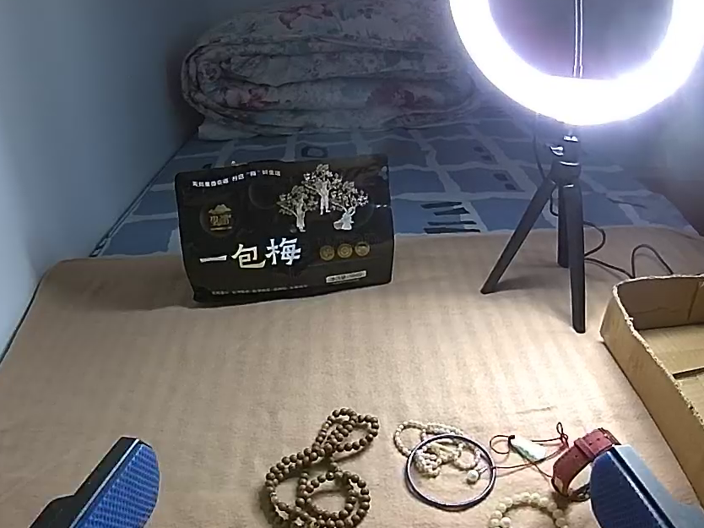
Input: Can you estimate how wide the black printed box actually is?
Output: 151 mm
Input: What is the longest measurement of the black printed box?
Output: 236 mm
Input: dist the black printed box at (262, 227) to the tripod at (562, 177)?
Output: 327 mm
